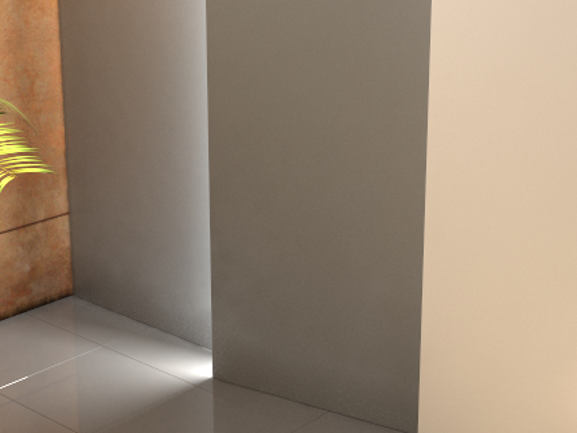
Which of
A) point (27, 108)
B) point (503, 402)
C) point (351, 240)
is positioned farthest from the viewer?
point (27, 108)

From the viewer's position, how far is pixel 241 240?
3.32 meters

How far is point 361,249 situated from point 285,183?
0.27m

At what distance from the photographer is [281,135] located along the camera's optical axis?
3157mm

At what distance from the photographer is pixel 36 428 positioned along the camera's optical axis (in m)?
3.24

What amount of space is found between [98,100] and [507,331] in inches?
66.1

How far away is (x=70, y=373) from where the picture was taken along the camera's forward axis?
355 centimetres

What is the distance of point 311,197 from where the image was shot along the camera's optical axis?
10.4 ft

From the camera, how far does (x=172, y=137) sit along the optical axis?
11.8 feet

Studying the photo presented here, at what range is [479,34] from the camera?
2.53m

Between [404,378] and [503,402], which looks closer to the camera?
[503,402]

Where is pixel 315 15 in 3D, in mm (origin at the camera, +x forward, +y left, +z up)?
(3003, -68, 510)

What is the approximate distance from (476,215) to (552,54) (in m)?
0.42

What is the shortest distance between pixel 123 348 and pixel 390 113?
1257 mm

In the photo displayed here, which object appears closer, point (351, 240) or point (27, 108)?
point (351, 240)

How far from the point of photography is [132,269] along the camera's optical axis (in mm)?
3868

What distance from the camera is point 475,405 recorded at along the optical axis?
2779 mm

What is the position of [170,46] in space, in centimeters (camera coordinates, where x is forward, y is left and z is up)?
(350, 35, 50)

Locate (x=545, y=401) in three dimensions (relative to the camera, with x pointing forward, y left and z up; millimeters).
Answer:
(2646, -566, -406)

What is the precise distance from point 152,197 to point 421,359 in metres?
1.20

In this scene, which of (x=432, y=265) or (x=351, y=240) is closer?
(x=432, y=265)

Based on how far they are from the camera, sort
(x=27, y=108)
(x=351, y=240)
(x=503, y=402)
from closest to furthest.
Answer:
1. (x=503, y=402)
2. (x=351, y=240)
3. (x=27, y=108)

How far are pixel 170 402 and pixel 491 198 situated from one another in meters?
1.23
